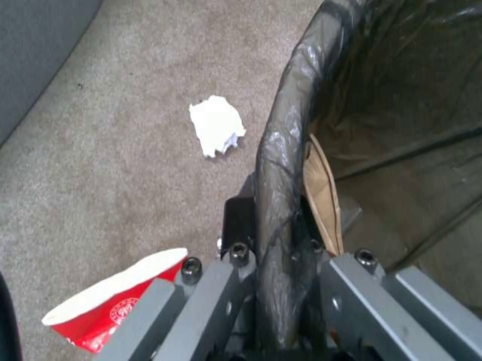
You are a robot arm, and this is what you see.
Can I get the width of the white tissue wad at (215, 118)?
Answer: About 9.1 cm
